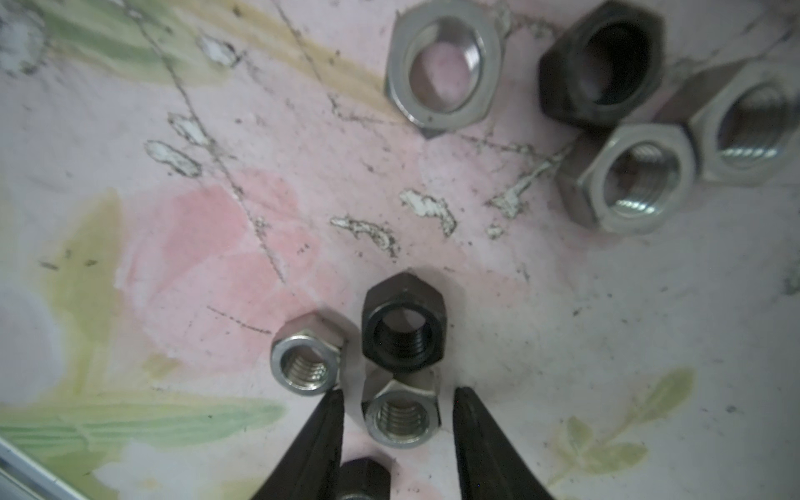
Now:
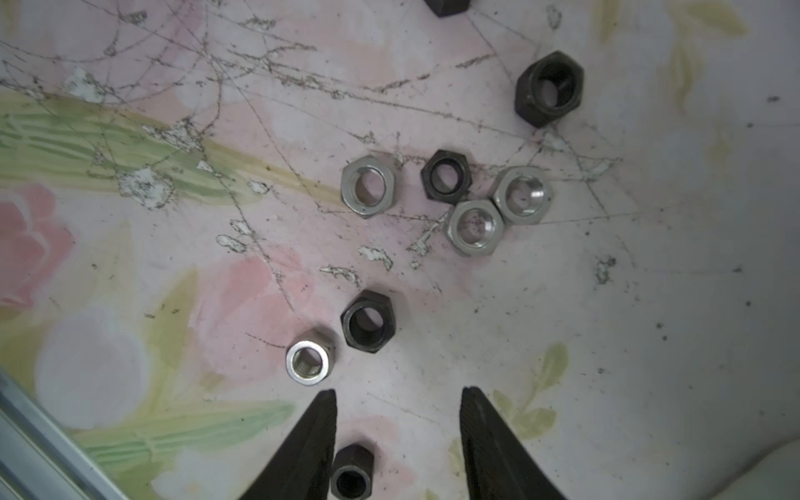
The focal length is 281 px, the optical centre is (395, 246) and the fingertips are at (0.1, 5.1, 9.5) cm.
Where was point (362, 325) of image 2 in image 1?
[392, 326]
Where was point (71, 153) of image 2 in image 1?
out of view
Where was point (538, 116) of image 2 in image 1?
out of view
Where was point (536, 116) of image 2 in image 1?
out of view
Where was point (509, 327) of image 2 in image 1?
[620, 340]
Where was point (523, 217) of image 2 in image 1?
[738, 169]
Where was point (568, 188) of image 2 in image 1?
out of view
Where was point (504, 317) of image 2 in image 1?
[617, 325]
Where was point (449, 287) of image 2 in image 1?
[542, 274]
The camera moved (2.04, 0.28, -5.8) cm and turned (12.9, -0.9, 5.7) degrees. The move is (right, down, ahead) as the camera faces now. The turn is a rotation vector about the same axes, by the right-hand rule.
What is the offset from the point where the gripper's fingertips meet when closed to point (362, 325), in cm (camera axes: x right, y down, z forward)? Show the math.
Match in image 1: (392, 326)
Lens distortion: small
Corrected for the turn = (392, 326) rotated by (-12.9, 0.9, -5.7) degrees = (408, 400)
Parallax in y = 400 - 325 = 75 px
Pixels from centre = 400 - 246 = 154 px
Depth = (focal length × move down - pixels from centre × move ahead) / parallax = (281 × 0.28 - 154 × (-5.8)) / 75 = (78.68 - (-893.2)) / 75 = 971.88 / 75 = 13.0 cm
Right of the camera ≈ -1.5 cm
Down from the camera ≈ 3.4 cm
From the fingertips = (right, down, depth) - fingertips = (-1.5, 3.4, 13.0) - (0.1, 5.1, 9.5) = (-1.6, -1.7, 3.5) cm
Between the fingers? no
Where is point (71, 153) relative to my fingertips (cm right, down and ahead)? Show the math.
Match in image 1: out of view, so can't triangulate
Depth by eye ≈ 13.6 cm
Right of the camera ≈ -15.8 cm
Down from the camera ≈ -4.2 cm
From the fingertips = (right, down, depth) - fingertips = (-15.8, -4.2, 13.6) - (0.1, 5.1, 9.5) = (-15.9, -9.3, 4.1) cm
Between the fingers? no
